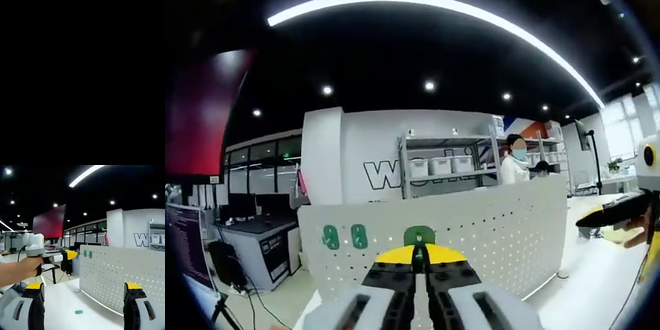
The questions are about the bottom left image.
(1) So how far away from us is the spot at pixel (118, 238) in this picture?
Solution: Estimated at 237.7 centimetres.
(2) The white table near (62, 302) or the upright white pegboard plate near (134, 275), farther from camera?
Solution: The white table, by depth.
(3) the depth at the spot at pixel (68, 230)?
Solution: I'd say 603.3 centimetres.
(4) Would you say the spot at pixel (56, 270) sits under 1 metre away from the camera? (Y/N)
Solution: N.
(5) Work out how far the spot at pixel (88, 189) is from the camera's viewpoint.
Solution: That's 178.4 centimetres.
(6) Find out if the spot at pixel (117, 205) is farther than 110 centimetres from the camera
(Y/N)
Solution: Y.
